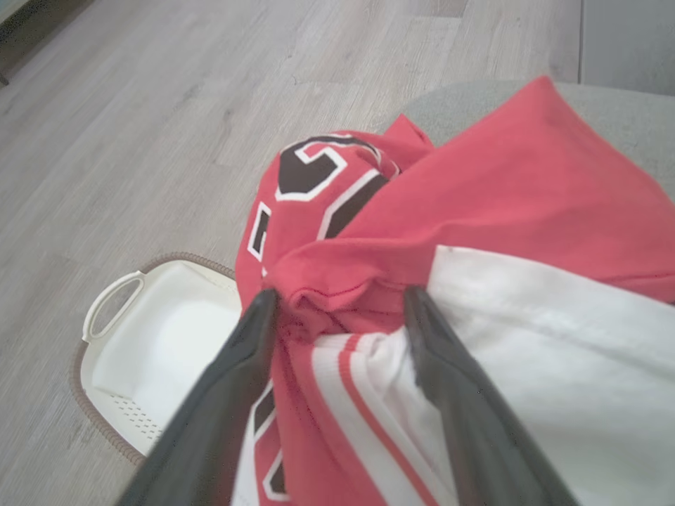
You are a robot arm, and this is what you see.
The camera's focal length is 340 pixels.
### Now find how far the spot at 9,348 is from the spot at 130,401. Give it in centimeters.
They're about 41.3cm apart.

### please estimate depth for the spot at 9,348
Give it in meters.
Approximately 0.660m.

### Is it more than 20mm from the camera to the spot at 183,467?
Yep

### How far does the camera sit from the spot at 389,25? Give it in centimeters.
Roughly 92.5cm.

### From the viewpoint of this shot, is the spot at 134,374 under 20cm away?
Nope

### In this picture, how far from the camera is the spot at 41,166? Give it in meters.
Estimated at 0.926m.

